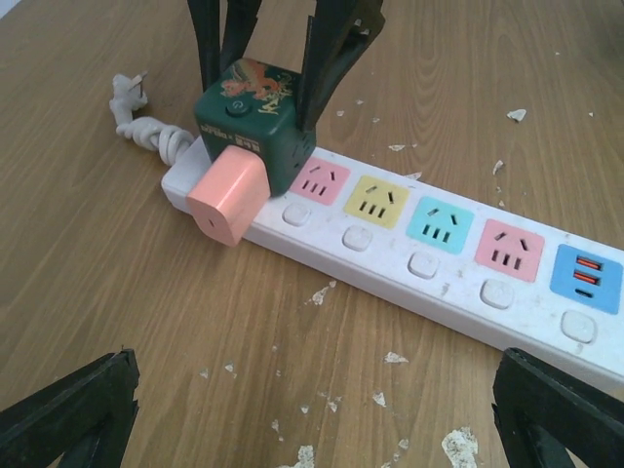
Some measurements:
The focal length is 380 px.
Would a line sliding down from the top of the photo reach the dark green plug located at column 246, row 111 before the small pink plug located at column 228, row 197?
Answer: Yes
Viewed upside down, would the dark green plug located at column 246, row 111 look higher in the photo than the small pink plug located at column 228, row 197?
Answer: No
